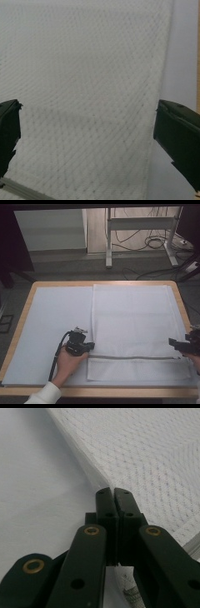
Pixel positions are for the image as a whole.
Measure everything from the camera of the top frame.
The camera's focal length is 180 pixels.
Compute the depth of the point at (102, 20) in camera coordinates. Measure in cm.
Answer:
The point at (102, 20) sits about 24.0 cm away.
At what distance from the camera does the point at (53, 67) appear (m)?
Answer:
About 0.208 m.
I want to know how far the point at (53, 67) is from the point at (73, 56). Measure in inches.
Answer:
Around 1.1 in.
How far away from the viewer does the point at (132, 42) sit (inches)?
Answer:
Roughly 8.7 in from the viewpoint.
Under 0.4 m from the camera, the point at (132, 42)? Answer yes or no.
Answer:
Yes
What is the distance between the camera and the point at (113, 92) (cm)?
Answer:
19.3 cm, roughly.
